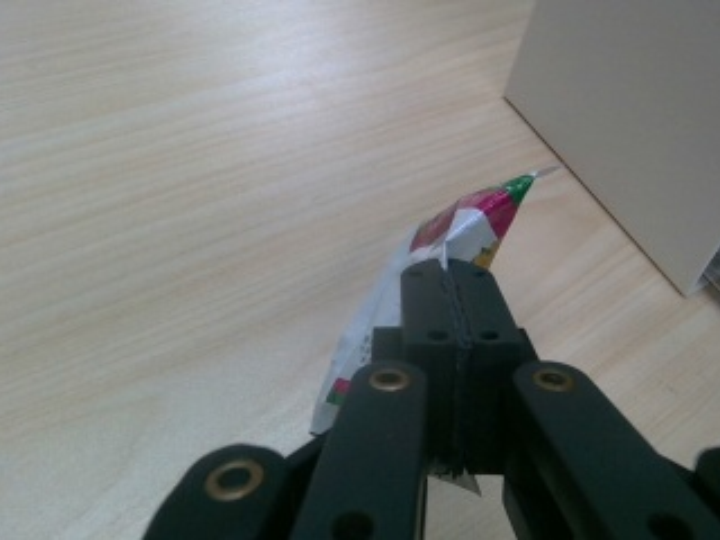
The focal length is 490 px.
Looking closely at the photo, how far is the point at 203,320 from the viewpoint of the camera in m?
0.164

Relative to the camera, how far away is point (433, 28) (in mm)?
261

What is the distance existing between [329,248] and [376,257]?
0.018 m

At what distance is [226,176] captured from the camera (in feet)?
0.643

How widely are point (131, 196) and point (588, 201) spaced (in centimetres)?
18.3

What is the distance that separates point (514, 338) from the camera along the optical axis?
0.078 metres

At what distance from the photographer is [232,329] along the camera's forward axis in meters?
0.163

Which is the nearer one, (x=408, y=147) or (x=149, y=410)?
(x=149, y=410)

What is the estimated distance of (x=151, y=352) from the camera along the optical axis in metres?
0.157

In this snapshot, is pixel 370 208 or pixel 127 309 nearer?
pixel 127 309

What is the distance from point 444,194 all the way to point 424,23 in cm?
12.0

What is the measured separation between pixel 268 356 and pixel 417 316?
8.4cm

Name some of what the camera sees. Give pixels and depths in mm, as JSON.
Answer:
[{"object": "sachet", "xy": [448, 239], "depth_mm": 126}, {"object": "box", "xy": [687, 124], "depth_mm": 154}]

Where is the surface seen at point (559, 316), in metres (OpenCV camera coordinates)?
(0.073, 0.017, 0.173)

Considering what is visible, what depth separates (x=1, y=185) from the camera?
0.613 feet

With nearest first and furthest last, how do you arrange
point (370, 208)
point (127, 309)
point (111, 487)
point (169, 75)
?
point (111, 487)
point (127, 309)
point (370, 208)
point (169, 75)

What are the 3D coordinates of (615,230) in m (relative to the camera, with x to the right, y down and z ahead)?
(0.106, -0.016, 0.195)

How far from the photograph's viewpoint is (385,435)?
0.199ft
